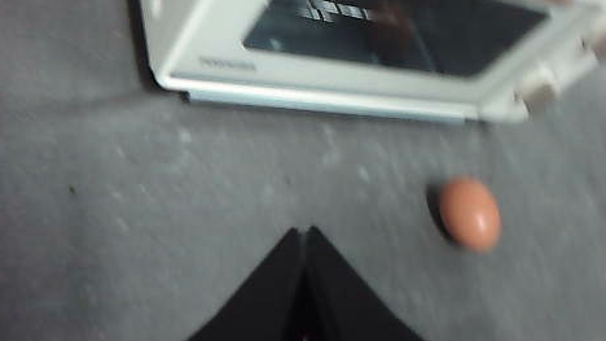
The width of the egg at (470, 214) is 4.7 cm.
